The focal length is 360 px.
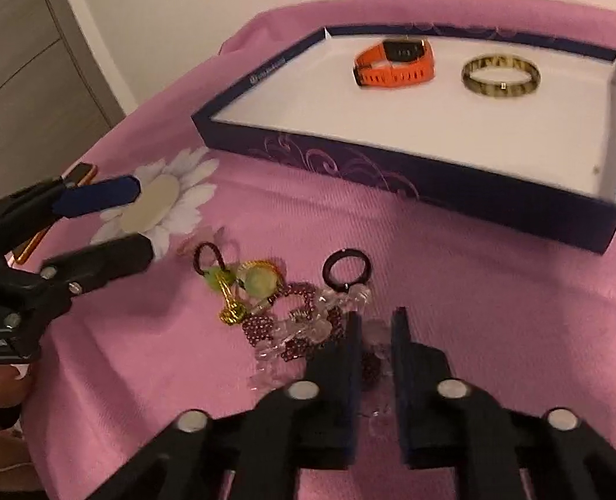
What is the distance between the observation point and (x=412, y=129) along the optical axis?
21.3 cm

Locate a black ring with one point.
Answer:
[328,271]

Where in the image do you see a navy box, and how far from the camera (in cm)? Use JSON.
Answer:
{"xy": [401, 181], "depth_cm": 16.9}

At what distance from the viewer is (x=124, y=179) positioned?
0.660ft

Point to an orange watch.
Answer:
(398,64)

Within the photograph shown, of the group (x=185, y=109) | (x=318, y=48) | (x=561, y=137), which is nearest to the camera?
(x=561, y=137)

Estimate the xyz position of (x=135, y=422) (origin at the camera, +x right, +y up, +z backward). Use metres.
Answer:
(-0.089, -0.084, -0.148)

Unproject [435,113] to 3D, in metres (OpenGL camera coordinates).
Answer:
(0.083, 0.092, -0.217)

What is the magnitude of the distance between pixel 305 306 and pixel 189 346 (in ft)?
0.209

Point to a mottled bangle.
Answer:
(500, 90)

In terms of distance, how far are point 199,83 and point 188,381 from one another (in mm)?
414

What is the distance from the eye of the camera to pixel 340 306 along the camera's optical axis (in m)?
0.148

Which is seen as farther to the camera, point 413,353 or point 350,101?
point 350,101

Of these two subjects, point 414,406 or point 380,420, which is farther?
point 380,420

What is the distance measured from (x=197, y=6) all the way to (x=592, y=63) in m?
0.699

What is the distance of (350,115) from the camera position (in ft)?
0.808

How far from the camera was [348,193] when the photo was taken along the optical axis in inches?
7.67

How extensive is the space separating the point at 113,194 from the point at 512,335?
22.7cm

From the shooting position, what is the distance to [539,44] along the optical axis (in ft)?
0.670

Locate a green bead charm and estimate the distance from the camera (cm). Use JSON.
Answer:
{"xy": [261, 280], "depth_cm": 16.7}

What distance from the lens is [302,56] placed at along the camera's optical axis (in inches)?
13.02

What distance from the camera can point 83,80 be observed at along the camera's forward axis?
1.029 m
